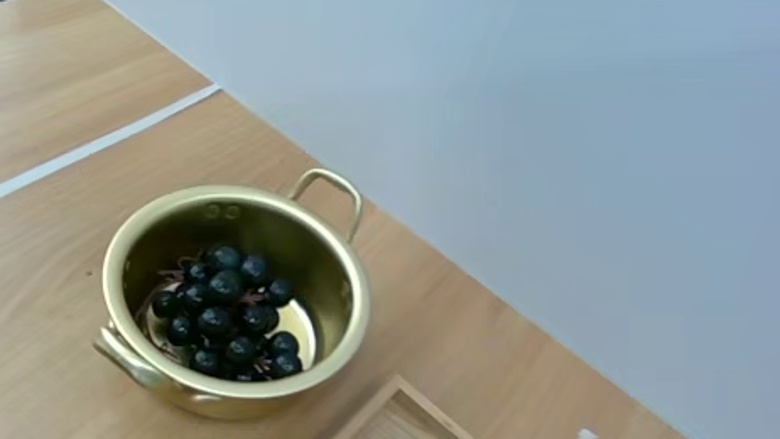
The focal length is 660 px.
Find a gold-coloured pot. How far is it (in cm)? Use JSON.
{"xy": [183, 222], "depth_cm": 44.4}
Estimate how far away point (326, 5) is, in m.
0.503
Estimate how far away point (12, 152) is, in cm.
52.4
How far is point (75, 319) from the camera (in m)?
0.443
